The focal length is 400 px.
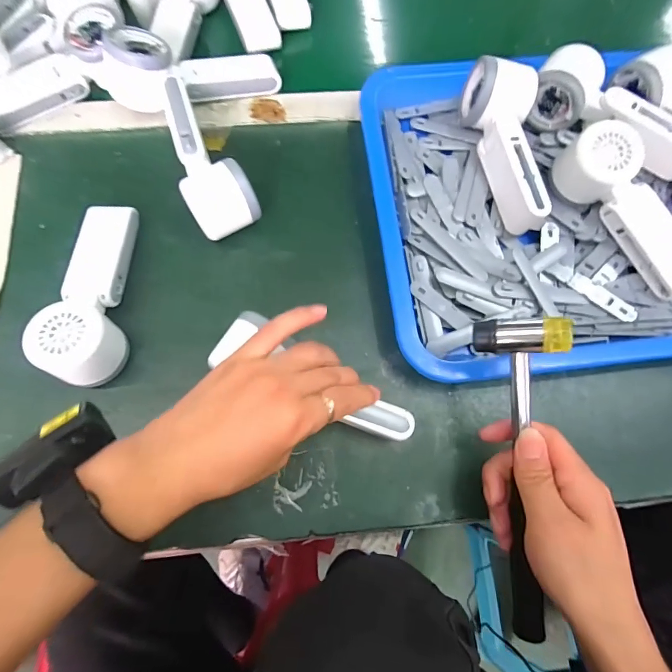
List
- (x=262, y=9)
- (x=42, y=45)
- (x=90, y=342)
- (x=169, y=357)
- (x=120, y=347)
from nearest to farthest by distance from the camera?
(x=90, y=342), (x=120, y=347), (x=169, y=357), (x=42, y=45), (x=262, y=9)

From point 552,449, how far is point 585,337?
0.448 ft

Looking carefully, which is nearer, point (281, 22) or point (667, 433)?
point (667, 433)

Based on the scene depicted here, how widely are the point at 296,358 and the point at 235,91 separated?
32.9 cm

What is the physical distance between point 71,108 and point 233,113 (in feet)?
0.557

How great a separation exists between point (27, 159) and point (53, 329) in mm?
225

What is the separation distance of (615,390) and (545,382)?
0.061 metres

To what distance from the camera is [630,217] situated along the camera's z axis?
1.165 ft

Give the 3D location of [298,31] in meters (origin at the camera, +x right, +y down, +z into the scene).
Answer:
(-0.045, -0.365, 0.479)

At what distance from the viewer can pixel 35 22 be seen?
407mm

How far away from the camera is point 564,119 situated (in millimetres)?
394

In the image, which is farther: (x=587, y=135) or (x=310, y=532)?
(x=587, y=135)

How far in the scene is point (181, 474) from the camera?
221mm

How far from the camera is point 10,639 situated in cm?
19.2

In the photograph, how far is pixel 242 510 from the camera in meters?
0.323

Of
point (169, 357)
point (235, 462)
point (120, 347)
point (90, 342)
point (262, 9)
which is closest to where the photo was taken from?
point (235, 462)

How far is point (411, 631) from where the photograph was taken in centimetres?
20.6

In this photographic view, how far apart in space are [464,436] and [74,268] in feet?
1.200

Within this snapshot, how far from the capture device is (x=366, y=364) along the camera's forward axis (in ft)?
1.164

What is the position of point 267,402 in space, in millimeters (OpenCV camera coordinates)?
(-42, 40, 238)

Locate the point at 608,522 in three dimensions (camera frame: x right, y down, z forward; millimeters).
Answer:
(163, 112, 238)

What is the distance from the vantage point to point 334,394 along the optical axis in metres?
0.268

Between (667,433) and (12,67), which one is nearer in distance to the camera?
(667,433)
